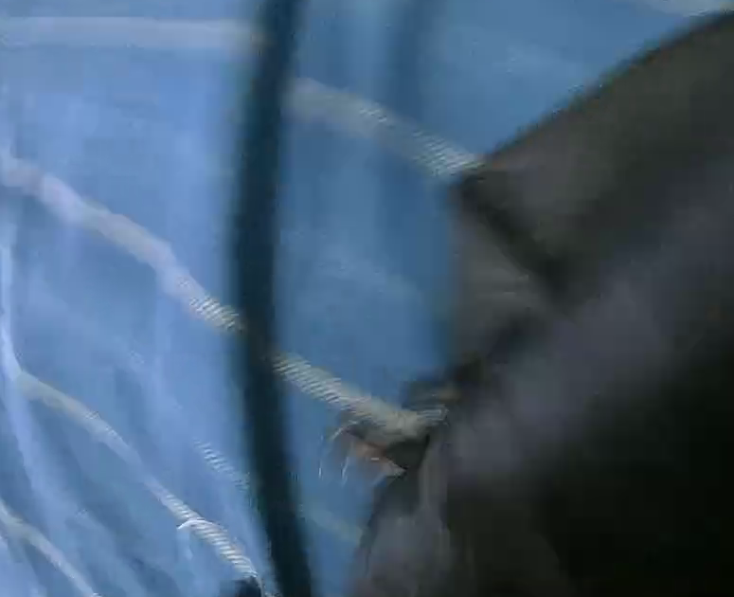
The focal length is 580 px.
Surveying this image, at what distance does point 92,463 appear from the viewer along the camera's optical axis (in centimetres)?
22.1

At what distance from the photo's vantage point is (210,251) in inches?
7.46

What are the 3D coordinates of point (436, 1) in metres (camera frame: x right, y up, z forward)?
(0.017, 0.092, 0.162)

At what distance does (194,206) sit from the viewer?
0.194m

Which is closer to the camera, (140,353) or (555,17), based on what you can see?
(555,17)

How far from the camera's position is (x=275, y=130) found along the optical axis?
182 mm

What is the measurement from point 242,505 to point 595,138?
0.151 meters

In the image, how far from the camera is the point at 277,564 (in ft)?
0.569

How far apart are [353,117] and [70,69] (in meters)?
0.158

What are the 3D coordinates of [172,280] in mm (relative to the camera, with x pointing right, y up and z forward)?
(-68, 9, 197)

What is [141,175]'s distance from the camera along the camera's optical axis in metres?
0.206

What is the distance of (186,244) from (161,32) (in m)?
0.091

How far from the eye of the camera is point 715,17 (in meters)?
0.123

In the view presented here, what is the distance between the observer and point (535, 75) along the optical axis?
0.148 metres

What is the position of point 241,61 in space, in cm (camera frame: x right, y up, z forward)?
(-4.5, 8.3, 18.7)

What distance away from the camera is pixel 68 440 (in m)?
0.229

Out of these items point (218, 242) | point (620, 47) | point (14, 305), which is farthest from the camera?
point (14, 305)

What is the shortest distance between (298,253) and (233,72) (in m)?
0.071

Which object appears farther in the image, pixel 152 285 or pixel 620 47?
pixel 152 285

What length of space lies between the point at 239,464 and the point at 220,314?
0.161ft

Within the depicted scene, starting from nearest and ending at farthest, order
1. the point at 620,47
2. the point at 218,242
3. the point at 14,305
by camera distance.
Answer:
the point at 620,47
the point at 218,242
the point at 14,305
